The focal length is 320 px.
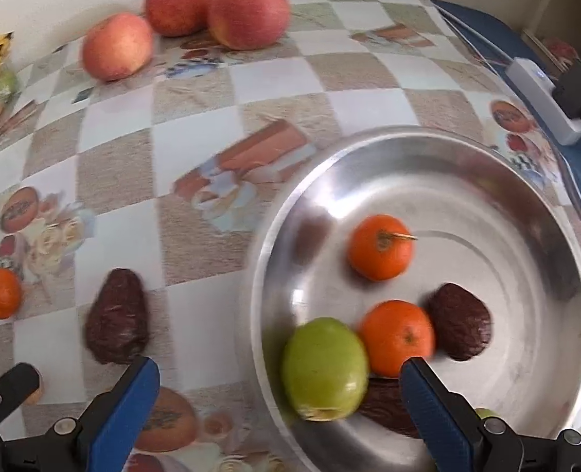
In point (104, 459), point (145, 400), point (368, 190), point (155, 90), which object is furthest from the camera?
point (155, 90)

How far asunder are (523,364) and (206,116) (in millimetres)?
284

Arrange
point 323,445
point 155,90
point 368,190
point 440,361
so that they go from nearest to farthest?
point 323,445 < point 440,361 < point 368,190 < point 155,90

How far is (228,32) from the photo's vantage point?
233 mm

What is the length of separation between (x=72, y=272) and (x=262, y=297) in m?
0.136

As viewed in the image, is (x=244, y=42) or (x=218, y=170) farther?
(x=244, y=42)

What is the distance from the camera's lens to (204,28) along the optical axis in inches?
11.02

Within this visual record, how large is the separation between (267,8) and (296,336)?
255 millimetres

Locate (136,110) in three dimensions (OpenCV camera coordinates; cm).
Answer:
(-12.3, -10.6, 22.2)

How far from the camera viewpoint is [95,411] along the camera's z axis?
6.5 centimetres

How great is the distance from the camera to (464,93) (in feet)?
0.776

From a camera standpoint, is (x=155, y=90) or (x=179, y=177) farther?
(x=155, y=90)

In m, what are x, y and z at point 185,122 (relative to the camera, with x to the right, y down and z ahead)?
(-0.076, -0.085, 0.214)

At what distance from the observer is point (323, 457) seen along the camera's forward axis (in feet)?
0.396

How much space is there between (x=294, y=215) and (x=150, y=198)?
99 mm

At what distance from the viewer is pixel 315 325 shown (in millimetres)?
142

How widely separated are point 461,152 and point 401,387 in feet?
0.524

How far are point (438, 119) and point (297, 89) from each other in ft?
0.374

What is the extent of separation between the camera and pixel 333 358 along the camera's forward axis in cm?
12.7

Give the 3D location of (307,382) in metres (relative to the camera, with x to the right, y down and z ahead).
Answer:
(0.008, 0.062, 0.125)

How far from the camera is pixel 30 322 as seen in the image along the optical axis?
6.25 inches

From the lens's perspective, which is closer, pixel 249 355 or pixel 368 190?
pixel 249 355

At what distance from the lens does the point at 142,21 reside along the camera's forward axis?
223 mm
